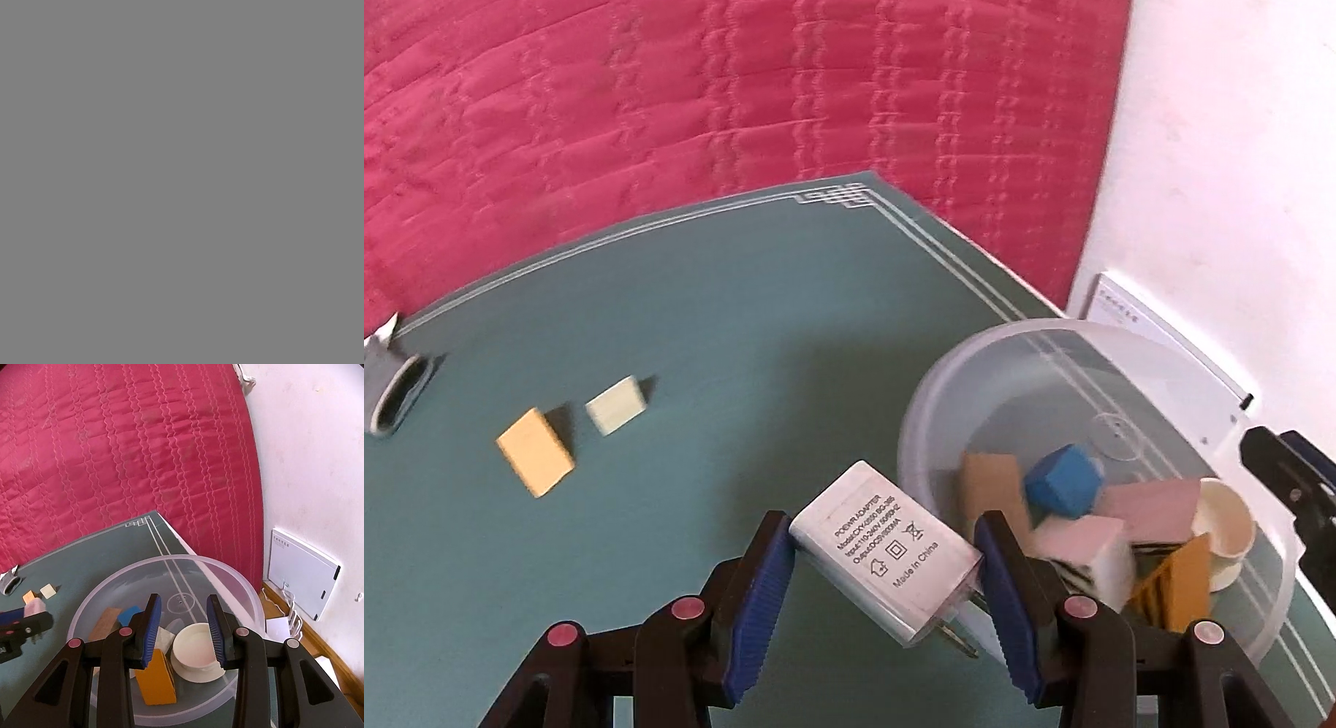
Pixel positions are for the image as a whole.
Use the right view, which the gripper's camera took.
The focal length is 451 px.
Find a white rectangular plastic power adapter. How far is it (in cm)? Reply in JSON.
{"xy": [885, 551], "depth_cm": 10.4}
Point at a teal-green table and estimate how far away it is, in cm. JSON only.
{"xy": [710, 328], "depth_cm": 29.0}
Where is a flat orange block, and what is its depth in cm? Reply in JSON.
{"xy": [535, 453], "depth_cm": 18.9}
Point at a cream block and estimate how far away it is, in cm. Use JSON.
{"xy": [615, 405], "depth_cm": 21.8}
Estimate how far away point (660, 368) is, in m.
0.26
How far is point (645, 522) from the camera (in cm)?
18.9
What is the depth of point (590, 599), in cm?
15.8
